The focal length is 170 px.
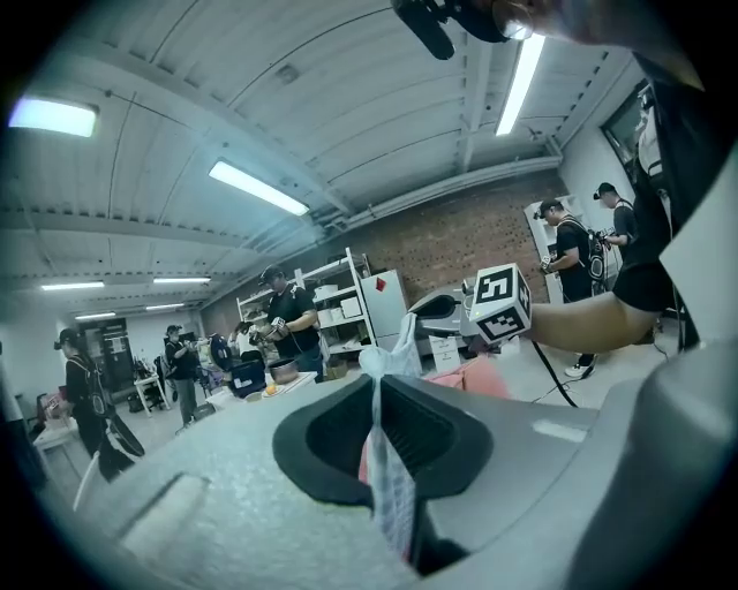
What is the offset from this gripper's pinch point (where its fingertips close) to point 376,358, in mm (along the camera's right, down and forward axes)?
(-4, -5, 1)

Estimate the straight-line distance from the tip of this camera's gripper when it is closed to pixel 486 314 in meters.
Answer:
0.168

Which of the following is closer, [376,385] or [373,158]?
[376,385]

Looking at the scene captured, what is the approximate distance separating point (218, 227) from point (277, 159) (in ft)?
5.687

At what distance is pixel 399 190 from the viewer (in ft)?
9.089

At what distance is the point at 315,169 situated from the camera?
6.023ft

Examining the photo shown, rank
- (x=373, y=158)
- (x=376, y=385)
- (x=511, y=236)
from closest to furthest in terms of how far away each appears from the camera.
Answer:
1. (x=376, y=385)
2. (x=373, y=158)
3. (x=511, y=236)

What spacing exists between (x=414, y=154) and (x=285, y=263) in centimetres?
321.7

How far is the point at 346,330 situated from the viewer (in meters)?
3.028

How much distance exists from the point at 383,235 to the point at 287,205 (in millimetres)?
1620

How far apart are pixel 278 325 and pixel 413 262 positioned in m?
2.174

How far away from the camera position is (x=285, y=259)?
3566mm

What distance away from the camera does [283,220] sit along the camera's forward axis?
8.462ft

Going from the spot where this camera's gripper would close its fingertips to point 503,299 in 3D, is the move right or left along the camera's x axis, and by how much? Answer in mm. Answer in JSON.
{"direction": "right", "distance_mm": 161}

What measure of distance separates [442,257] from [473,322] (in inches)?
104.56

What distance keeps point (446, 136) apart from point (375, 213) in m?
1.496

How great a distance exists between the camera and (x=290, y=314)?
59.19 inches

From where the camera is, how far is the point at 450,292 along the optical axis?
299mm

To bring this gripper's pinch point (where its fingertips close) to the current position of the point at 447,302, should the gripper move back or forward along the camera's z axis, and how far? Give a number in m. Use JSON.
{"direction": "forward", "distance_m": 0.193}

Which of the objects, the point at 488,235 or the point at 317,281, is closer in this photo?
the point at 488,235

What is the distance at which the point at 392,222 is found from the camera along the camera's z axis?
284.7 cm

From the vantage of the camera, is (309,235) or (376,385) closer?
(376,385)

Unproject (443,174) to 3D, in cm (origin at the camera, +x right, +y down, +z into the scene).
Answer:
(120.3, -188.5, 249.4)

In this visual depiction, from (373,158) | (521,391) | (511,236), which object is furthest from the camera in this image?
(511,236)

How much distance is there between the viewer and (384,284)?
2310 mm

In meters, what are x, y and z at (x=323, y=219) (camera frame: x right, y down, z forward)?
(-0.805, -1.146, 2.780)

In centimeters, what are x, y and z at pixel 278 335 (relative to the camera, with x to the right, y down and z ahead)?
(-78.2, 41.2, 134.2)
